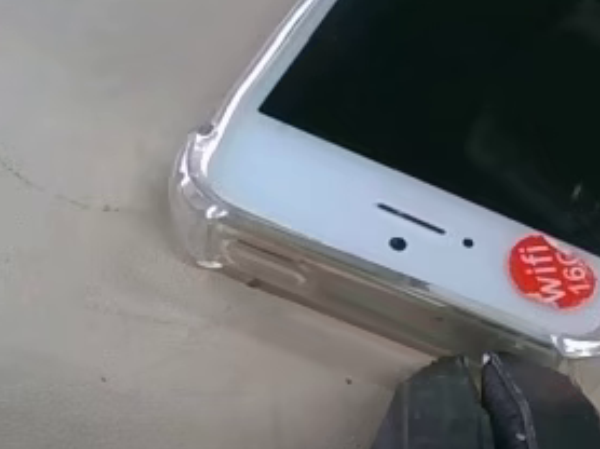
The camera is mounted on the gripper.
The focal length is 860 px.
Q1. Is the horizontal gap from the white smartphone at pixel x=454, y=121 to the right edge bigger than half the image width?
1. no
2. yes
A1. 1.

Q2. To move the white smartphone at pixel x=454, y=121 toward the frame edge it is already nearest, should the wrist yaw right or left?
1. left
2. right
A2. 1.

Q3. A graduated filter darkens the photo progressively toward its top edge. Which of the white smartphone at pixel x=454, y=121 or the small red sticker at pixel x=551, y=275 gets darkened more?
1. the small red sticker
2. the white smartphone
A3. 2.

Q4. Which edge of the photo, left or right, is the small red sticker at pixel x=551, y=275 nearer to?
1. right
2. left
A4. 1.

